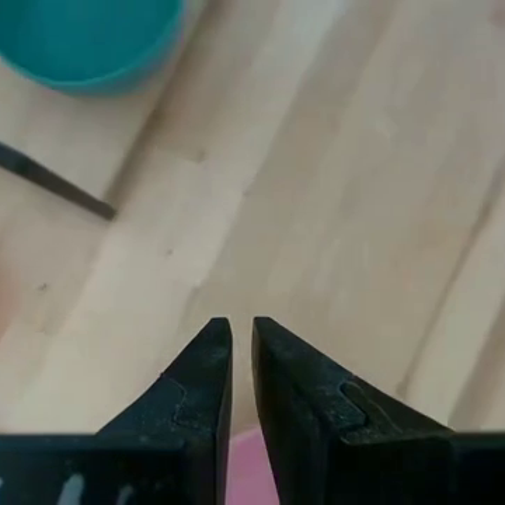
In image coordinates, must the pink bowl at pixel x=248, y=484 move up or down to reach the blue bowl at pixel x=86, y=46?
up
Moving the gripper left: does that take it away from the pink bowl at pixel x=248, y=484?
Yep
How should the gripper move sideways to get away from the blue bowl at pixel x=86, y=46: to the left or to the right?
right
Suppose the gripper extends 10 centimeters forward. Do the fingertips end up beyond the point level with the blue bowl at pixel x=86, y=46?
Nope
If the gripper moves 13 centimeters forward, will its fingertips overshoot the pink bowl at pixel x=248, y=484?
Nope
